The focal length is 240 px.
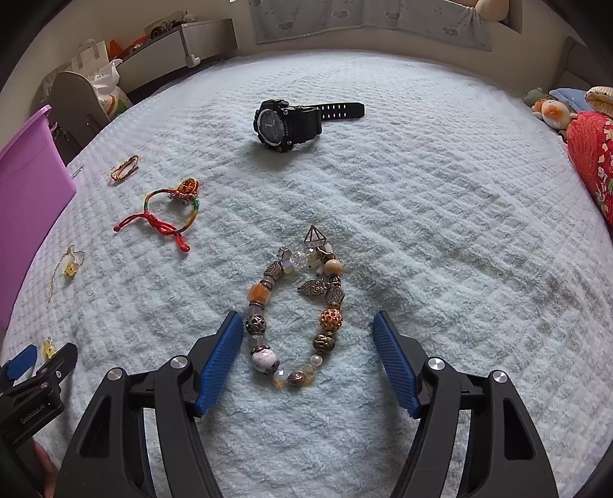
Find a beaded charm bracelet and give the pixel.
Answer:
(299, 310)

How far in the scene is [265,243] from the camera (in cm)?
14.2

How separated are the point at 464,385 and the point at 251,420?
0.092 metres

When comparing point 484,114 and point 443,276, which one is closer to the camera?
point 443,276

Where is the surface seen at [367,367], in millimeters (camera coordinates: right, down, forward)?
(27, 49, 99)

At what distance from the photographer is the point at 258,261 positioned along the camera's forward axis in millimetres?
135

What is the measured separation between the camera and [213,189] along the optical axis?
17.8cm

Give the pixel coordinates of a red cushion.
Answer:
(594, 161)

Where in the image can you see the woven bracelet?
(125, 169)

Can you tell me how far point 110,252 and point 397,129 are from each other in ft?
1.028

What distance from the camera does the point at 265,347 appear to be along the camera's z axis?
0.105m

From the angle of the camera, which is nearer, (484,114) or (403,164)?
(403,164)

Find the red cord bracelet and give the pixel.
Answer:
(169, 215)

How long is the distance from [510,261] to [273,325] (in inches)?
6.45

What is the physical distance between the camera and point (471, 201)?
6.04 inches

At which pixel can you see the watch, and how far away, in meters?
[291,123], 0.183 meters

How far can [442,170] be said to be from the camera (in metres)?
0.176

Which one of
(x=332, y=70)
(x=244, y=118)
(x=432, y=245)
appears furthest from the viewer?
(x=332, y=70)

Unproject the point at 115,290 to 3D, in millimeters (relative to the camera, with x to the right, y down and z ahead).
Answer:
(-142, 22, 131)

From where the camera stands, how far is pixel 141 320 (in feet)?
0.389

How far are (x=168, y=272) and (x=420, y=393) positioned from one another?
0.502ft

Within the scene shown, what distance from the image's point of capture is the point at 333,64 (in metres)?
0.478
